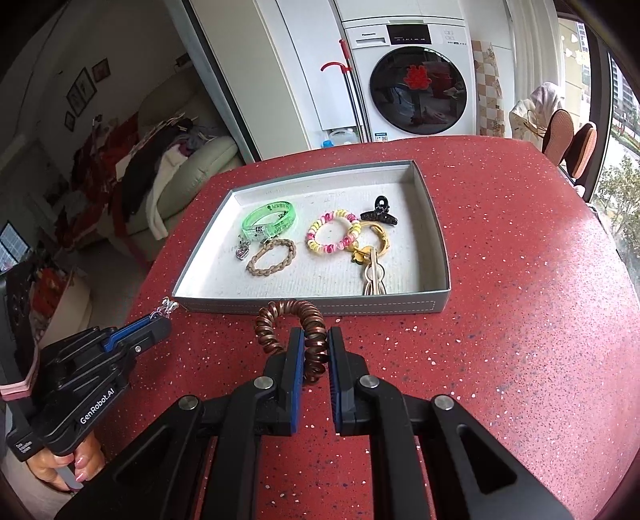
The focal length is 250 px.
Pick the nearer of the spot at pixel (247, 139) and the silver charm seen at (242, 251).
Closer: the silver charm seen at (242, 251)

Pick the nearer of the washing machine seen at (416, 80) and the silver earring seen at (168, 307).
Closer: the silver earring

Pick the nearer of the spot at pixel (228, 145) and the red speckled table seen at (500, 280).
Closer: the red speckled table seen at (500, 280)

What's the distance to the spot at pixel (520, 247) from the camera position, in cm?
20.3 centimetres.

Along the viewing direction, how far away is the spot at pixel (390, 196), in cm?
Approximately 30.5 centimetres.

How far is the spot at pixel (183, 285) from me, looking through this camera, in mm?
Maybe 274 millimetres.

